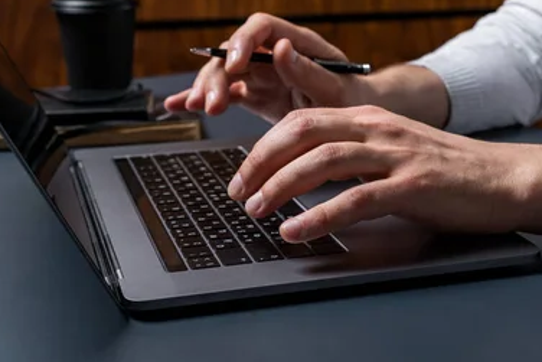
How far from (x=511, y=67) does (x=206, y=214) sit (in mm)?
566

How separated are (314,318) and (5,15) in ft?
5.06

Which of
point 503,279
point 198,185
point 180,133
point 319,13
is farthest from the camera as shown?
point 319,13

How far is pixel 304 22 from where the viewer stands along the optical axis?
2136mm

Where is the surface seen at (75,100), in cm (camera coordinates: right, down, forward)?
(-25, -10, 119)

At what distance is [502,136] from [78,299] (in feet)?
2.02

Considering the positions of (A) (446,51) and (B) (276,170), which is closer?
(B) (276,170)

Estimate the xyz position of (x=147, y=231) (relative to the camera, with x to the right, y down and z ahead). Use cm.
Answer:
(-9, 4, 72)

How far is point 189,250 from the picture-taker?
68 cm

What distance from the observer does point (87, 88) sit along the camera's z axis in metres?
1.22

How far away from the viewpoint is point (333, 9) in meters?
2.14

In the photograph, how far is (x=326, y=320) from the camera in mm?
600

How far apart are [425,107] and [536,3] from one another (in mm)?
276

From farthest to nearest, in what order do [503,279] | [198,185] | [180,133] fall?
[180,133] > [198,185] > [503,279]

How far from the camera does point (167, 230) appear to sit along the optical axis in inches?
28.5

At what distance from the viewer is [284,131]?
0.70 meters

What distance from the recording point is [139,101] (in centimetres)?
119

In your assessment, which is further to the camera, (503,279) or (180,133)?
(180,133)

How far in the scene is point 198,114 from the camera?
117 cm

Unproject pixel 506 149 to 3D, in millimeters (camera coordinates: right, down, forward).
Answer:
(187, -25, 725)

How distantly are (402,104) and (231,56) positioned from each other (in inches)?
8.8

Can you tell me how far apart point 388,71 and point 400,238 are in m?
0.44

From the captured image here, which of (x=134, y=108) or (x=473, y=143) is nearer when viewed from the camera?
(x=473, y=143)
